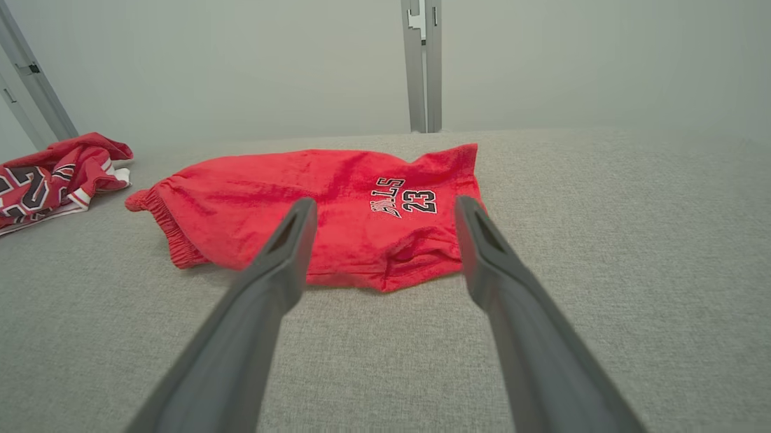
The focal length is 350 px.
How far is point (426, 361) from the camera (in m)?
0.219
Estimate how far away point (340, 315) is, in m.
0.251
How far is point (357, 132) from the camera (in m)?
0.859
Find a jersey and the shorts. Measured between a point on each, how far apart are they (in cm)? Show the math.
Jersey: pixel (24, 189), depth: about 40.3 cm
Shorts: pixel (346, 182), depth: about 34.2 cm
Difference across the image: about 40.0 cm
Depth difference = 40.3 - 34.2 = 6.1 cm
Straight-line distance = sqrt(difference across the image^2 + depth difference^2) = sqrt(40.0^2 + 6.1^2) = 40.5 cm
